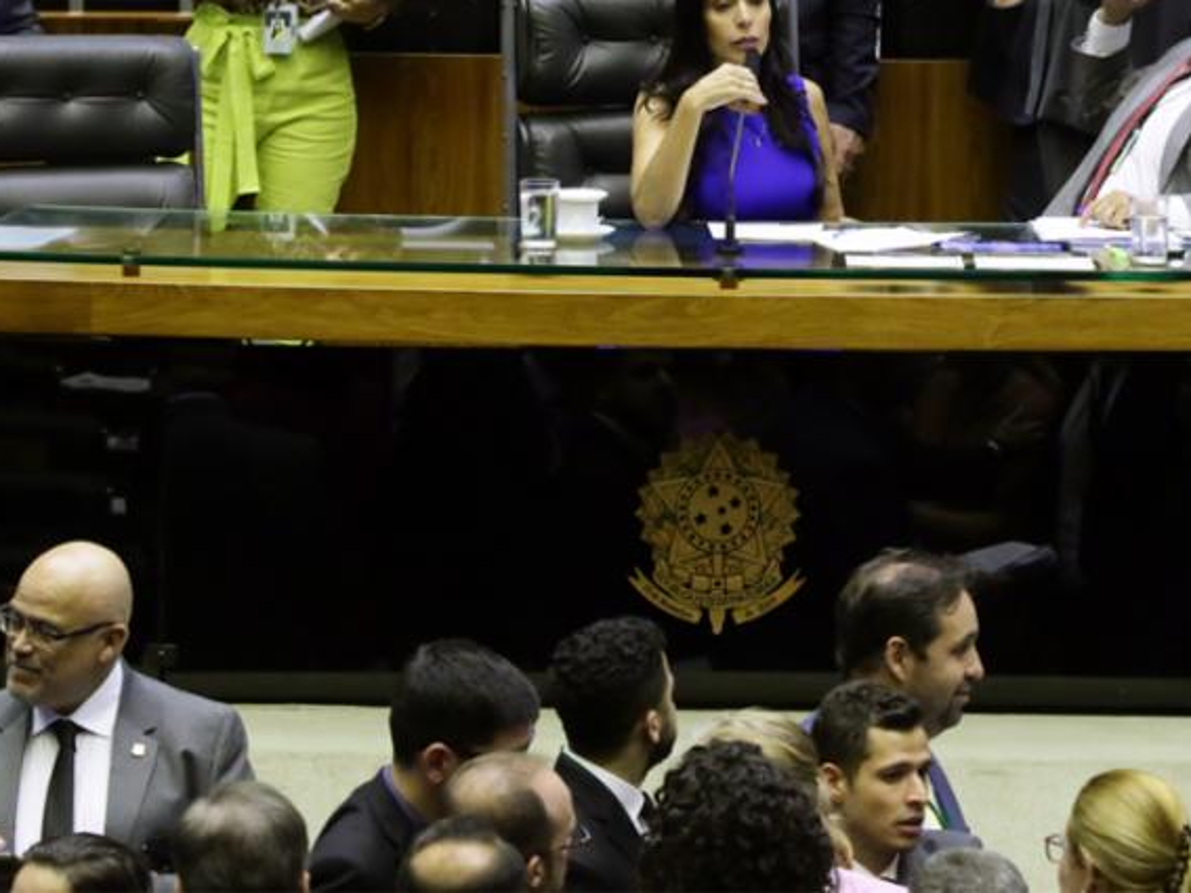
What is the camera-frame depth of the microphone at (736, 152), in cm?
1171.9
